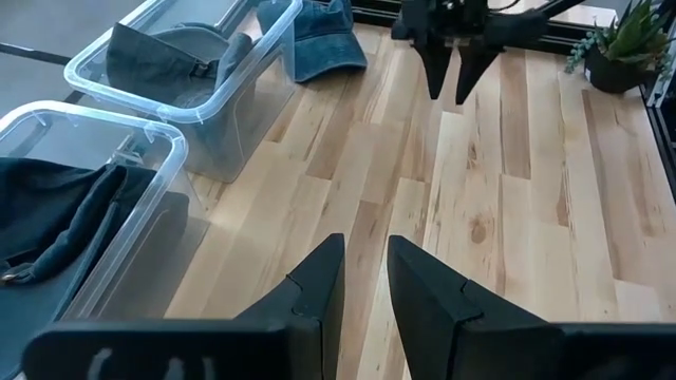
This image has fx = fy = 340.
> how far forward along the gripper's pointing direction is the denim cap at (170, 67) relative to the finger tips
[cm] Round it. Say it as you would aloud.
thirty-seven centimetres
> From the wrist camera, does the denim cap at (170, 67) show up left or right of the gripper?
left
